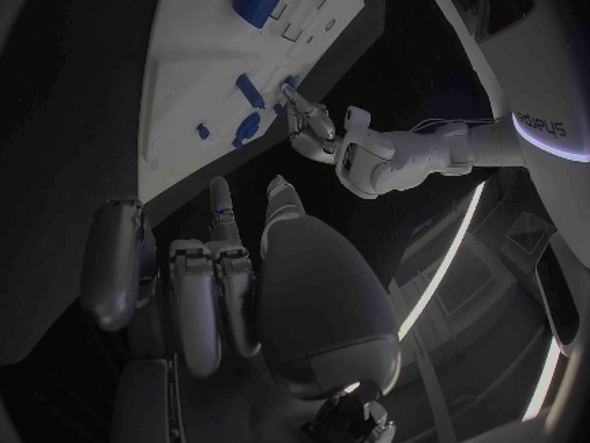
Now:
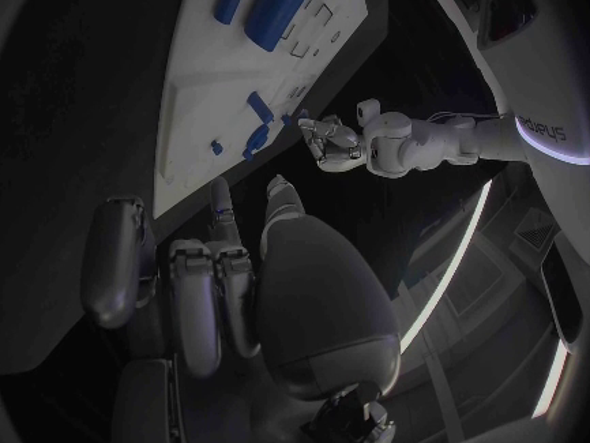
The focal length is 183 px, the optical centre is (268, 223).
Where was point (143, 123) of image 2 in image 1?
[125, 101]
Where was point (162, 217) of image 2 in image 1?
[149, 204]
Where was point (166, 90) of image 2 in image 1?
[149, 66]
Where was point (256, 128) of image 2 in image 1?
[247, 116]
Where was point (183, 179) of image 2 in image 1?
[168, 165]
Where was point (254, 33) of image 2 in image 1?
[242, 8]
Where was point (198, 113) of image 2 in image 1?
[182, 92]
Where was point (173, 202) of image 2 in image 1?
[159, 190]
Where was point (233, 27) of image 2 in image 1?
[220, 2]
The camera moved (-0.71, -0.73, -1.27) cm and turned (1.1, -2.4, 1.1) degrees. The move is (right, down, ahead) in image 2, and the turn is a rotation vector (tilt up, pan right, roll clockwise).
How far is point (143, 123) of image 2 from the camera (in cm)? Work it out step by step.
In image 1: (125, 101)
Lens distortion: too large to triangulate
Depth by eye: about 14.1 cm
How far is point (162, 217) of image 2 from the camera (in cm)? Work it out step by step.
In image 1: (149, 204)
Lens distortion: too large to triangulate
Depth by eye: about 32.1 cm
